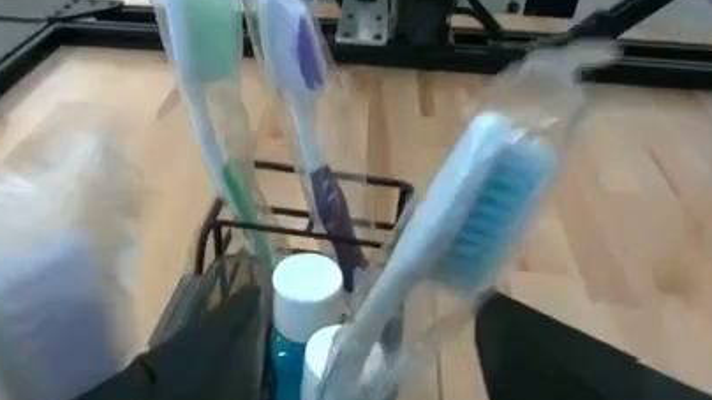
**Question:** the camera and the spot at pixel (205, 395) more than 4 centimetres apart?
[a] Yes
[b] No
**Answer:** [a]

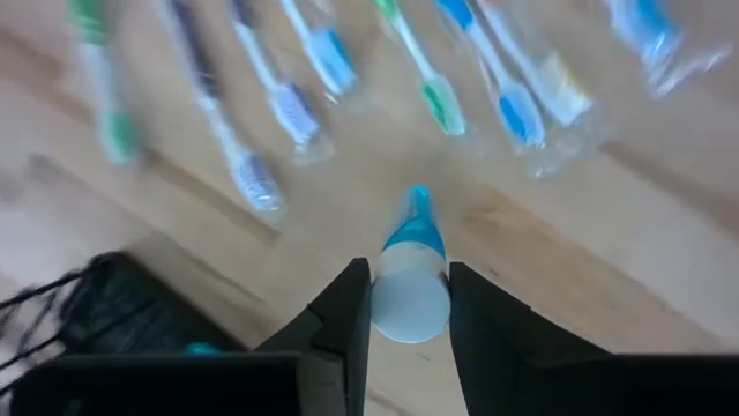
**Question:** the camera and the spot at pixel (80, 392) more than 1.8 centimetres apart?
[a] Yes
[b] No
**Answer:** [a]

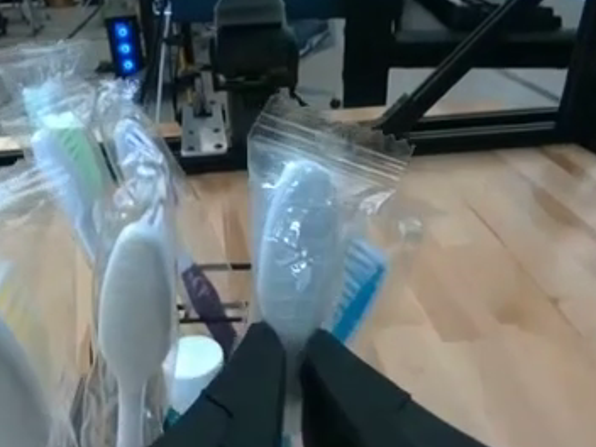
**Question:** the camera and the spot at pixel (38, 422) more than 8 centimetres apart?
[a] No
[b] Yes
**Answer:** [b]

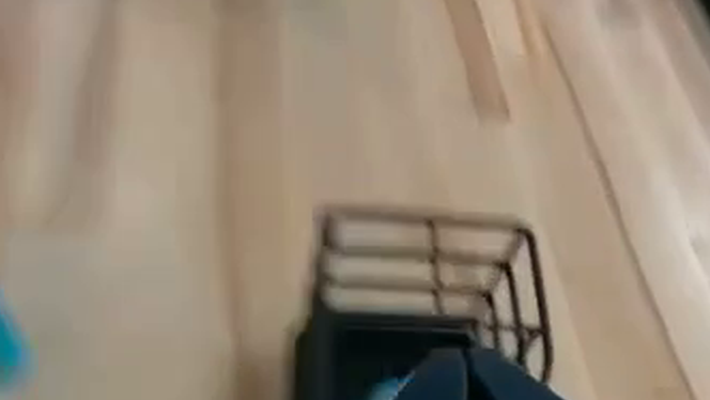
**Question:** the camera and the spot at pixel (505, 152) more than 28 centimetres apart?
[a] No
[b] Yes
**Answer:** [b]

